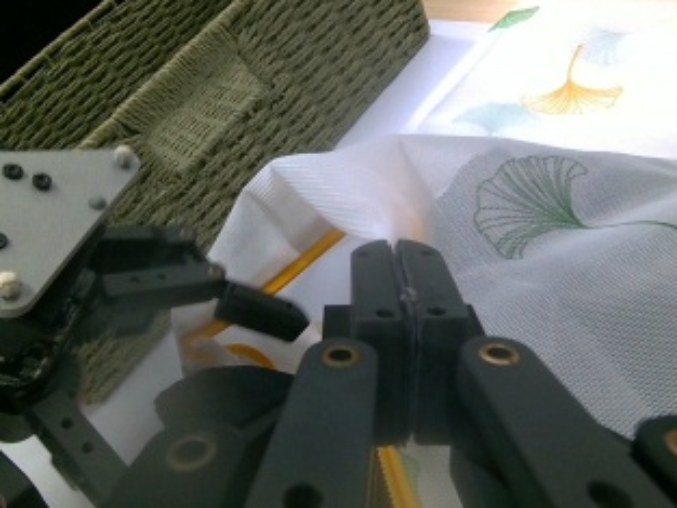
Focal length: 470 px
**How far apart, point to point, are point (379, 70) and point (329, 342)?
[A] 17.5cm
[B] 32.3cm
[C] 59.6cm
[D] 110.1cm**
B

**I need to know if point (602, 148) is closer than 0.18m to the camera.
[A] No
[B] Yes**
A

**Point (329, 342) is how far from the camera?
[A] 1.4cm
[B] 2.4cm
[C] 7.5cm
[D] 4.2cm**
C

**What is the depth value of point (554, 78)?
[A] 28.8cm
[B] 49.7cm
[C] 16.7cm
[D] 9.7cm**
A

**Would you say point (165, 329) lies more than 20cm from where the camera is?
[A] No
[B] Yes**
B

